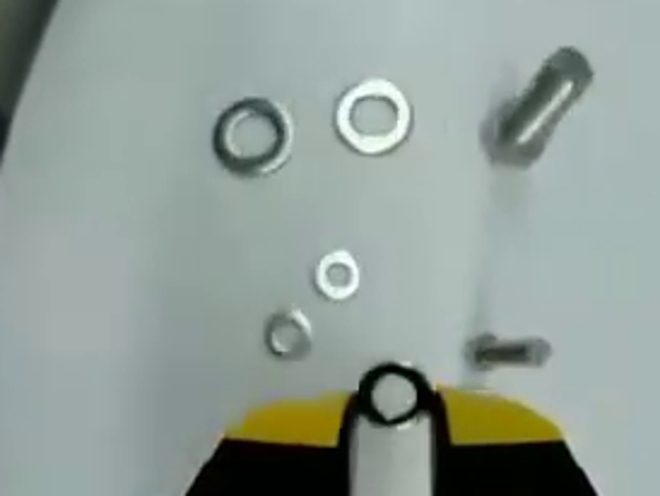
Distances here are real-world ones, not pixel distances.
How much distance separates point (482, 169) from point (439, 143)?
0.023 meters

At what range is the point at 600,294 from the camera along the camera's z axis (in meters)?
0.211

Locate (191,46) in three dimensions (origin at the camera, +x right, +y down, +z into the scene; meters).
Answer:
(-0.070, -0.096, 0.230)

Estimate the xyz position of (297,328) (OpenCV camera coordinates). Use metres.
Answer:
(-0.013, 0.033, 0.206)

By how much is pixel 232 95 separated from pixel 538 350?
169 mm

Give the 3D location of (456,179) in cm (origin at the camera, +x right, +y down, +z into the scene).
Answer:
(5.6, -3.0, 22.0)

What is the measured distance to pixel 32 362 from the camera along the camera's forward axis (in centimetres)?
19.9

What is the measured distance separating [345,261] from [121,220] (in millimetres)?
100

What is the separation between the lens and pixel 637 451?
196mm

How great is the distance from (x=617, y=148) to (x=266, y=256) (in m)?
0.179

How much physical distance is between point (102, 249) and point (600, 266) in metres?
0.225

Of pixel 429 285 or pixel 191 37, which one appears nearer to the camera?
pixel 429 285

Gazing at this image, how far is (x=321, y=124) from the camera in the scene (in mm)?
224

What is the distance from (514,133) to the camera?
0.204 m

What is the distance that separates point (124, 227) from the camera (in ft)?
0.696

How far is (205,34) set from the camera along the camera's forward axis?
0.232m

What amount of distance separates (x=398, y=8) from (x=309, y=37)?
1.95 inches

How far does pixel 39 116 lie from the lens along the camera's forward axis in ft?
0.727

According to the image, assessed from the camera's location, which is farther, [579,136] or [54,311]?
[579,136]

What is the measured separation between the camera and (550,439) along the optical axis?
0.267ft
